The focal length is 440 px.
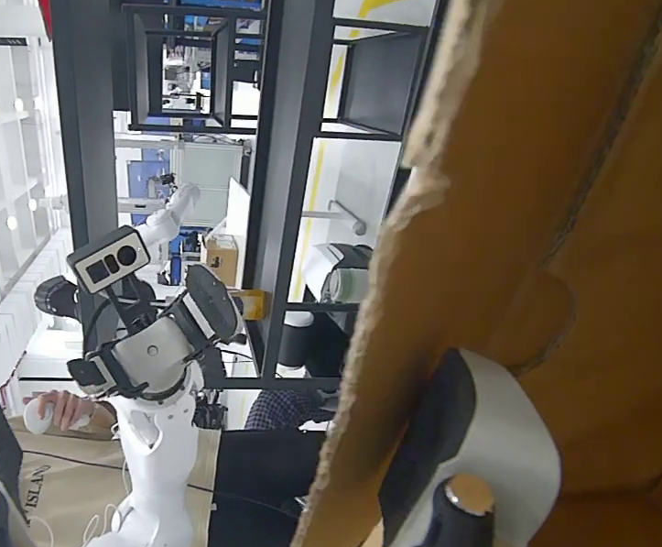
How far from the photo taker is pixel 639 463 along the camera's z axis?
0.241 metres

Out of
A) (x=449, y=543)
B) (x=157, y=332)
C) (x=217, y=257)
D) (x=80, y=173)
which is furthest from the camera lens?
(x=217, y=257)

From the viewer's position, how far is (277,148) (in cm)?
81.6

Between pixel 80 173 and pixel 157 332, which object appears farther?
pixel 80 173

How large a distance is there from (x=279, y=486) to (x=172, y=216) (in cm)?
97.8

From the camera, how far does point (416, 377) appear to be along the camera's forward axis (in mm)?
109

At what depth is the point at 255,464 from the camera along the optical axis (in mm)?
895

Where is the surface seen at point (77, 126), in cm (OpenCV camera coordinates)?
(-33.8, -19.9, 56.5)

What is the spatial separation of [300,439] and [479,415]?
3.135 ft

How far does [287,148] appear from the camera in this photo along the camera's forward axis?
0.737 m

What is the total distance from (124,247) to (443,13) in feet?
3.004

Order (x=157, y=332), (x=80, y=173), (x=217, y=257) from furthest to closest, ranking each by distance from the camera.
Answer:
(x=217, y=257)
(x=80, y=173)
(x=157, y=332)

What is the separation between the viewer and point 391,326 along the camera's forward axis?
0.303 feet

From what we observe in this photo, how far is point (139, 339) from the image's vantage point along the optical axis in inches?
12.89

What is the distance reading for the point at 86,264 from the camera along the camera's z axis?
34.4 cm

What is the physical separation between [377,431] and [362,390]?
0.019 meters

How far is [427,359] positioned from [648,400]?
0.515 feet

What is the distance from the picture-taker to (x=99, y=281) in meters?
0.349

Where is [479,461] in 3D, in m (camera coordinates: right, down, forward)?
(0.025, 0.033, 0.078)

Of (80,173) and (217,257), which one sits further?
(217,257)

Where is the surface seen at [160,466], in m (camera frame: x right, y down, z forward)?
(-0.199, 0.233, 0.481)

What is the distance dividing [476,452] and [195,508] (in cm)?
91.0
